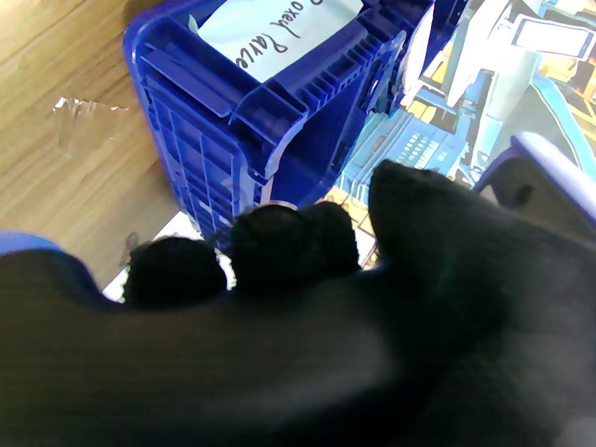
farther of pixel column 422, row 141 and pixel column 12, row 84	Pixel column 422, row 141.
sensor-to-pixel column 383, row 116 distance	0.596m.
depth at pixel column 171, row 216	0.515m.
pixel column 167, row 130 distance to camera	0.274m.
